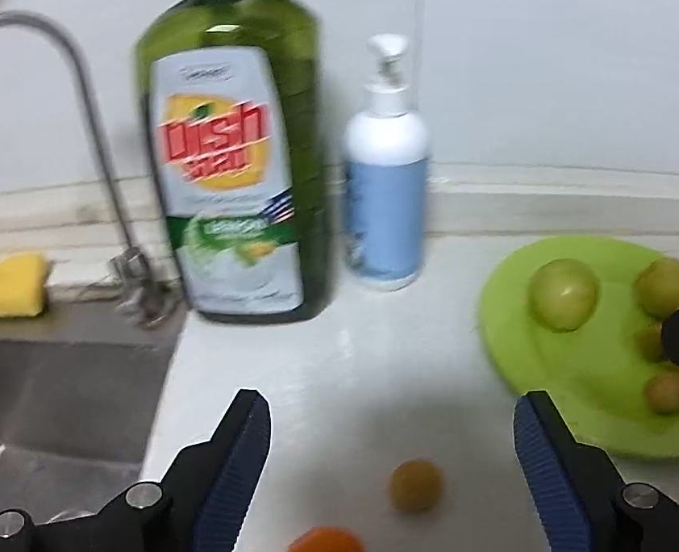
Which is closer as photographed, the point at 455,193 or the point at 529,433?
the point at 529,433

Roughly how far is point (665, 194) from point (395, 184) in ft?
0.971

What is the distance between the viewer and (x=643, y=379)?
291 mm

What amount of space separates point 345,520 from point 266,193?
0.619 feet

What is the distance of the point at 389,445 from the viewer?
278mm

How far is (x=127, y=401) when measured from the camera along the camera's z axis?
0.342m

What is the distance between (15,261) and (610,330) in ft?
1.713

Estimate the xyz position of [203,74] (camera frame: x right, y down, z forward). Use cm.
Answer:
(-7.3, -10.5, 23.9)

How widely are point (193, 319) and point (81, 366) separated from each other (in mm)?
110

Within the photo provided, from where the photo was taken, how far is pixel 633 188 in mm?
409

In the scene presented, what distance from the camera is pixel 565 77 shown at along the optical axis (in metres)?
0.356

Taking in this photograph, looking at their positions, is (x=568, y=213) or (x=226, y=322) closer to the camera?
(x=226, y=322)

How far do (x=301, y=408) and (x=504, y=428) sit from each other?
4.98 inches

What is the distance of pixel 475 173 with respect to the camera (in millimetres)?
418

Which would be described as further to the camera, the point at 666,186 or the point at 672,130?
the point at 666,186

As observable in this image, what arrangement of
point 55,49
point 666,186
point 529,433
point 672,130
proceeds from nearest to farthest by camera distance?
1. point 529,433
2. point 55,49
3. point 672,130
4. point 666,186

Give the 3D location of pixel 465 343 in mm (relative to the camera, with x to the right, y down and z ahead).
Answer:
(88, 48, 339)

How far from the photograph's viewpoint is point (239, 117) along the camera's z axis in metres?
0.255

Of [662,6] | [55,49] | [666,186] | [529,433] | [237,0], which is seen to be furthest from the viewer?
[666,186]

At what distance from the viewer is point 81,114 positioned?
0.383 metres

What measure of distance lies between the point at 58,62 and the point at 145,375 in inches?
10.81

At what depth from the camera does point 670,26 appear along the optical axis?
313 millimetres

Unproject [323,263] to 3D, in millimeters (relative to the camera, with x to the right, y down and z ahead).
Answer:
(-11, -9, 347)
